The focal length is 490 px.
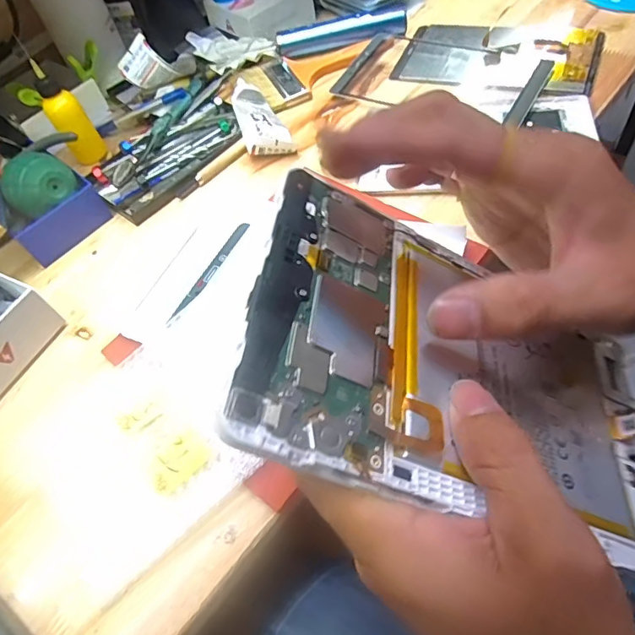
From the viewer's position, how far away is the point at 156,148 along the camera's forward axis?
1.621 feet

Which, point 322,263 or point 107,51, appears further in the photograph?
point 107,51

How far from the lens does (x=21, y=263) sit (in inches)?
18.11

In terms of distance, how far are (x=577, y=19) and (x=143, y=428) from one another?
0.595 meters

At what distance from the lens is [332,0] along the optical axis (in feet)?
1.981

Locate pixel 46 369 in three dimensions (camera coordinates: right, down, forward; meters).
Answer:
(-0.214, 0.041, 0.387)

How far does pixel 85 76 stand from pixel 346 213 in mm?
489

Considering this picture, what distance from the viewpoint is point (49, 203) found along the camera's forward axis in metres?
0.436

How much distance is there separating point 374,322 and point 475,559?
82mm

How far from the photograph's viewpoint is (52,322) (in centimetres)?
39.6

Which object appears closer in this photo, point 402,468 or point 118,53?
point 402,468

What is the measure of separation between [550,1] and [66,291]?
606 millimetres

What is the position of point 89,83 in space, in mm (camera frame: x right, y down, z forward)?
(-256, -263, 549)

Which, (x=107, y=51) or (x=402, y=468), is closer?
(x=402, y=468)

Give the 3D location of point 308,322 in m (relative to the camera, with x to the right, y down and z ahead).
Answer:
(-0.003, 0.002, 0.165)

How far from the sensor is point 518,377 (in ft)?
0.673

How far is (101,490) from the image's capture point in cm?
31.5

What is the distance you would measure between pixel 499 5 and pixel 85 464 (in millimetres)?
661

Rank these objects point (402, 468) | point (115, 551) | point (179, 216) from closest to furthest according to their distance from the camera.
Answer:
point (402, 468), point (115, 551), point (179, 216)

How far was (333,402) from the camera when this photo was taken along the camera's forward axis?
0.506 ft

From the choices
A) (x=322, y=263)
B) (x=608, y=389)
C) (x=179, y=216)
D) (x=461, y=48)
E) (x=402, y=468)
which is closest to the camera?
(x=402, y=468)

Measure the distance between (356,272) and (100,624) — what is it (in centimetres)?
25.4

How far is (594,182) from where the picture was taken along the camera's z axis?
0.551ft
